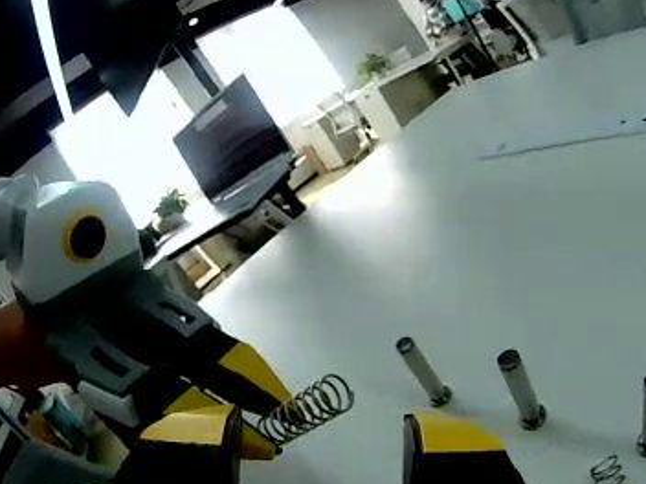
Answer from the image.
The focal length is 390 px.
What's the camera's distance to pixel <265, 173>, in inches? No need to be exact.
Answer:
about 38in
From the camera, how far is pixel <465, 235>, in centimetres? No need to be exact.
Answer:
about 40cm
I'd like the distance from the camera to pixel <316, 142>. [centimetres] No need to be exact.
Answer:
about 462cm
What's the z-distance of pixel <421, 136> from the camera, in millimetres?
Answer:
about 872mm
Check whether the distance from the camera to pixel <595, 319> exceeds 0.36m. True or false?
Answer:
false
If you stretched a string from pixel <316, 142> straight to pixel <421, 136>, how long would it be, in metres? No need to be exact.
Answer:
about 3.88m
